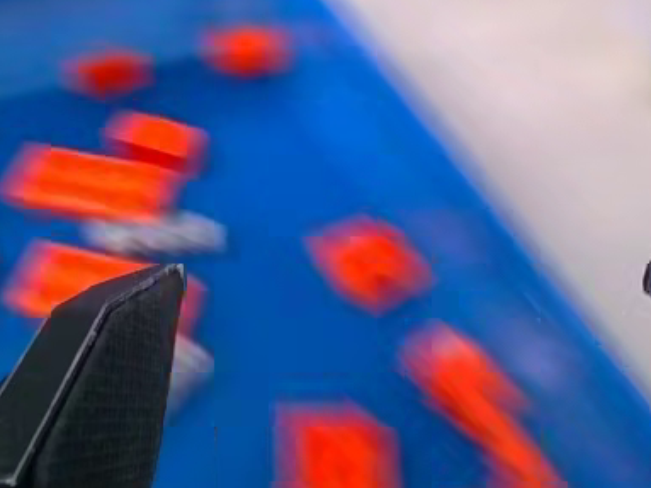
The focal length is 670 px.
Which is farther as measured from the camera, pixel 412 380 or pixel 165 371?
pixel 412 380

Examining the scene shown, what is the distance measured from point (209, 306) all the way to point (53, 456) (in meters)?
0.196

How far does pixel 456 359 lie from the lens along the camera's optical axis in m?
0.239

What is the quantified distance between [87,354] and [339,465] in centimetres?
16.7

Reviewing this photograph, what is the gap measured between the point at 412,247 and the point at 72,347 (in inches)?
8.49

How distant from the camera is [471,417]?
228mm

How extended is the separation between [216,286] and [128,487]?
7.34 inches

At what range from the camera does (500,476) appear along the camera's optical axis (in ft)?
0.730

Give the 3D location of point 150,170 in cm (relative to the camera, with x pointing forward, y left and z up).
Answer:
(29.4, 7.7, 3.2)

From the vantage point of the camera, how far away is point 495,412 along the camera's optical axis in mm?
228

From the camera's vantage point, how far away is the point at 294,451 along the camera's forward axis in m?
0.223

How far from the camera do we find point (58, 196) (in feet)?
0.919

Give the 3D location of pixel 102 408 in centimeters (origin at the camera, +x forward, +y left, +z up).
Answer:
(7.0, 2.3, -1.7)

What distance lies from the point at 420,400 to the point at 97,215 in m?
0.150

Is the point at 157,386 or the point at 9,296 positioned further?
the point at 9,296

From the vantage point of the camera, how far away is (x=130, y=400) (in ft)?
0.255

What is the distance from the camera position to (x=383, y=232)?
0.910 feet

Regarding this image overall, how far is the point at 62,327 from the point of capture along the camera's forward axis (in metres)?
0.073

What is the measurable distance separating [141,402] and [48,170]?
23.4cm

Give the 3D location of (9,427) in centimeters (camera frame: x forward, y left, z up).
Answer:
(6.0, 2.9, -1.7)
